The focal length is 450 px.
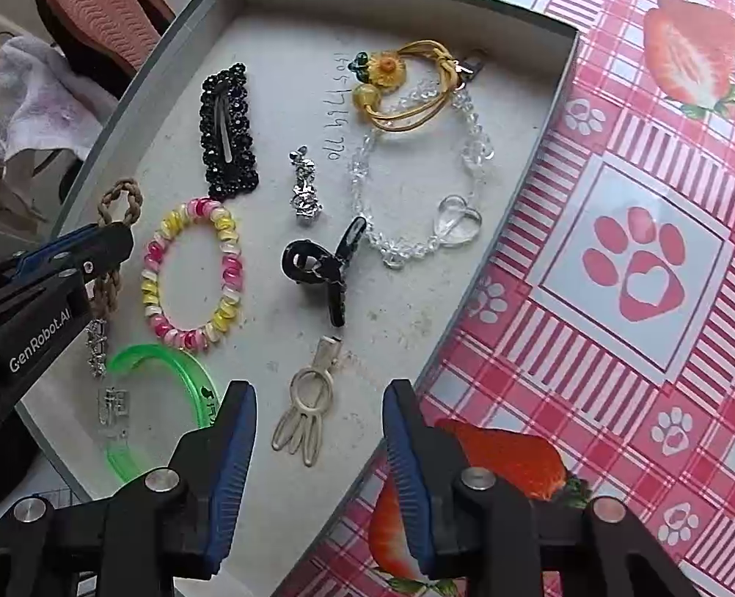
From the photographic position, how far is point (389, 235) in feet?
0.611

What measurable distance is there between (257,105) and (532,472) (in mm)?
217

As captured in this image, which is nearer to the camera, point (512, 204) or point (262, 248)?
point (512, 204)

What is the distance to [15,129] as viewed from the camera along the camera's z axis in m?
0.341

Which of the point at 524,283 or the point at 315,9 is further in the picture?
the point at 315,9

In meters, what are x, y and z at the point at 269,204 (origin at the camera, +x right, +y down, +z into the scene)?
(-0.045, -0.044, 0.204)

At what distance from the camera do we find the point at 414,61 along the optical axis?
0.639 feet

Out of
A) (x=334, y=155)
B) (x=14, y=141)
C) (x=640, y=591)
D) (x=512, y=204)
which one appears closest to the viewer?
(x=640, y=591)

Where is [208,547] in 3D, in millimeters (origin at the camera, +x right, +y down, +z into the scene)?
(-26, 44, 66)

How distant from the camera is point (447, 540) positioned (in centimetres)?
7.2

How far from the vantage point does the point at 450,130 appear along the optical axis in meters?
0.185

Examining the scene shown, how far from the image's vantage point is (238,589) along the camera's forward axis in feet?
0.590

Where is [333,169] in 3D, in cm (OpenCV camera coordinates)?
(-1.5, -5.8, 19.8)

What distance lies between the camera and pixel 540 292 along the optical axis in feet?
0.558

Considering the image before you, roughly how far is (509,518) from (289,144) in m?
0.187

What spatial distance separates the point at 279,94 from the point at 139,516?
208 mm

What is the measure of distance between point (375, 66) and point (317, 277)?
0.102 m

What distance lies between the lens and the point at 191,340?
0.649 ft

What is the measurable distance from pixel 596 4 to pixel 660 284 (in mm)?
146

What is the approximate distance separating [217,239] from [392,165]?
0.296 feet

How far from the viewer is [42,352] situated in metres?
0.108

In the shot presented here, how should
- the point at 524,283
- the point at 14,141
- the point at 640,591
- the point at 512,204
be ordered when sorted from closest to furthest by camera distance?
the point at 640,591
the point at 512,204
the point at 524,283
the point at 14,141

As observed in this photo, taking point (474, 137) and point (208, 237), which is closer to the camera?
point (474, 137)
